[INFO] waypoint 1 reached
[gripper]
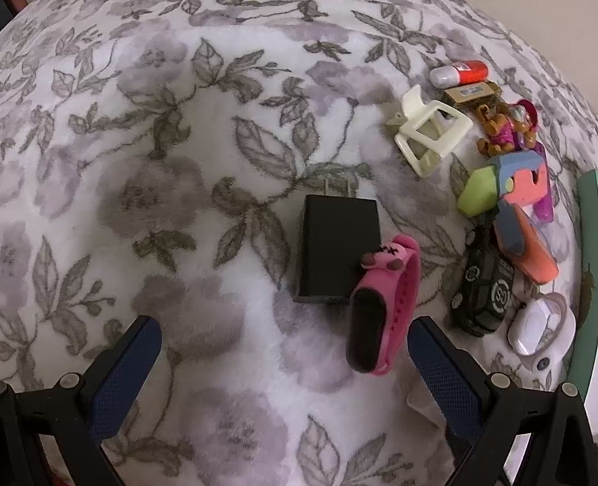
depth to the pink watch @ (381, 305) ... 11.2 centimetres
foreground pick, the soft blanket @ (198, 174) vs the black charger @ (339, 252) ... The black charger
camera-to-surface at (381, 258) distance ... 12.0 centimetres
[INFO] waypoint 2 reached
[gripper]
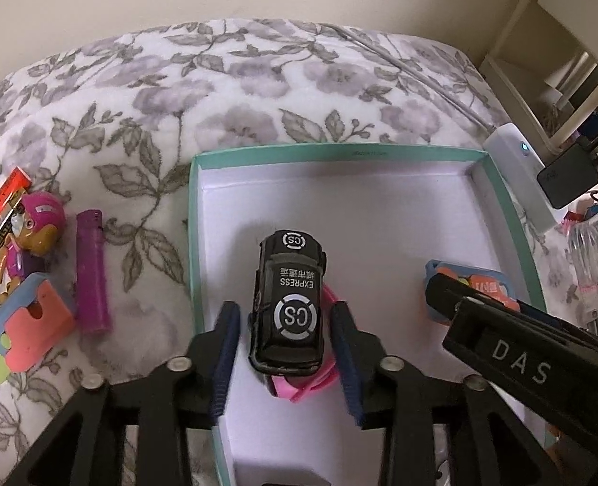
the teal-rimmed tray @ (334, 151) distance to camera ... 18.0 centimetres
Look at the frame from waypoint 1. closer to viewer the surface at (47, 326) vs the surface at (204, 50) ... The surface at (47, 326)
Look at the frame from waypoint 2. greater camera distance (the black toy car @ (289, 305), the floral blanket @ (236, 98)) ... The floral blanket
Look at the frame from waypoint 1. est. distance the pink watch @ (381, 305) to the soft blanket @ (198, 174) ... 12.4 centimetres
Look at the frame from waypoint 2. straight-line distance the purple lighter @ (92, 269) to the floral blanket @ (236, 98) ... 17.0 centimetres
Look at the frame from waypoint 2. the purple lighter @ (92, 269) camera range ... 14.2 centimetres
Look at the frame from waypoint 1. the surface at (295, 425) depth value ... 13.6 centimetres
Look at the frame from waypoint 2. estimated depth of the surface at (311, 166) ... 18.6 centimetres
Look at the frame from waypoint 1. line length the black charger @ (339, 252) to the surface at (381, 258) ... 2.1 centimetres
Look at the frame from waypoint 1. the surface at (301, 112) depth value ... 18.1 centimetres
